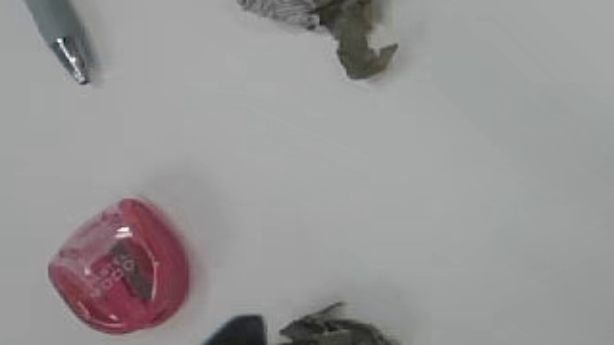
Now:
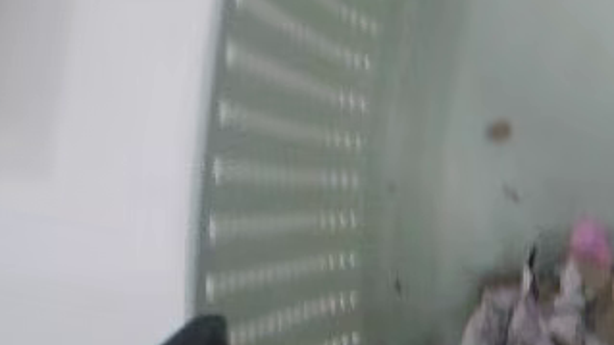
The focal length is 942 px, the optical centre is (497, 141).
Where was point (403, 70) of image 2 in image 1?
out of view
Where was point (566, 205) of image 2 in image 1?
out of view
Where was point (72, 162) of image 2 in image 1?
out of view
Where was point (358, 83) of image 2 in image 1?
out of view
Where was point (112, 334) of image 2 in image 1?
out of view
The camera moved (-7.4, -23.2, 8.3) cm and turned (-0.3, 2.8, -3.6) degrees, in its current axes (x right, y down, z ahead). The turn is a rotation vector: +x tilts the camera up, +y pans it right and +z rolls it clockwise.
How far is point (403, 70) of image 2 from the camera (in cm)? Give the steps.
Match in image 1: out of view, so can't triangulate
Depth by eye ≈ 25.5 cm
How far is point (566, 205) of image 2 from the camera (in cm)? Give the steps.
Match in image 1: out of view, so can't triangulate
Depth by eye ≈ 25.0 cm
